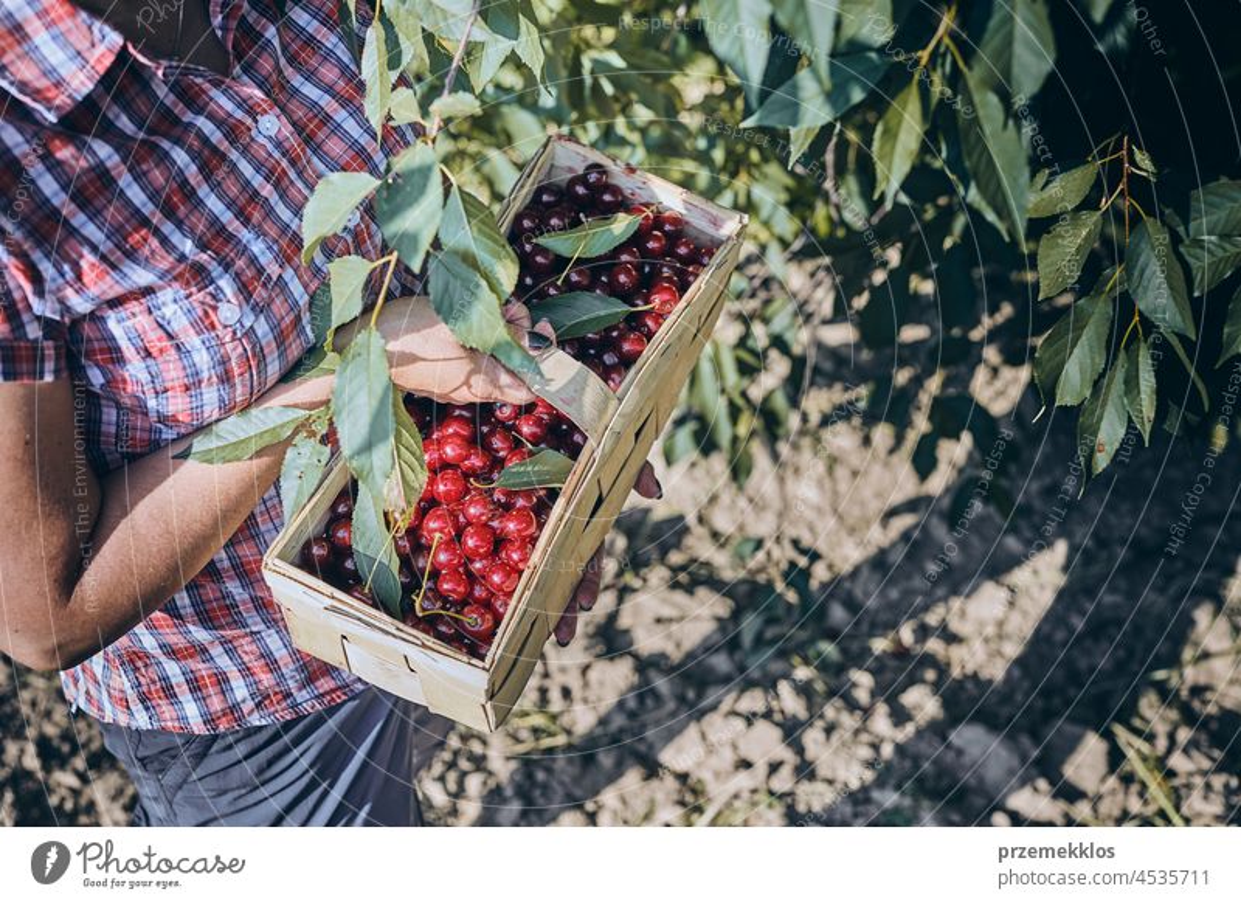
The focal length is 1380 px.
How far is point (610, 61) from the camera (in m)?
1.159
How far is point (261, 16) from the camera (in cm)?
94.2
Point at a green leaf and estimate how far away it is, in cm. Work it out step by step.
Location: (365, 410)
Edge pixels: (362, 331), (371, 491)
Apparent size = sqrt((371 - 362)^2 + (491 - 331)^2) = 160 px
Real size ≈ 9.4 cm
Distance = focal length * real size / apparent size = 1380 * 9.4 / 160 = 81.1 cm
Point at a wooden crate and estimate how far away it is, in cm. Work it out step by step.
Location: (571, 509)
Edge pixels: (385, 686), (720, 207)
Apparent size = sqrt((720 - 385)^2 + (686 - 207)^2) = 585 px
Real size ≈ 41.0 cm
Distance = focal length * real size / apparent size = 1380 * 41.0 / 585 = 96.7 cm
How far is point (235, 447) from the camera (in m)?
0.908
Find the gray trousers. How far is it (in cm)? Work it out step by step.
Location: (284, 768)
Edge pixels: (135, 781), (433, 750)
Apparent size = sqrt((433 - 135)^2 + (781 - 750)^2) = 300 px
Real size ≈ 24.4 cm
Distance = focal length * real size / apparent size = 1380 * 24.4 / 300 = 112.2 cm
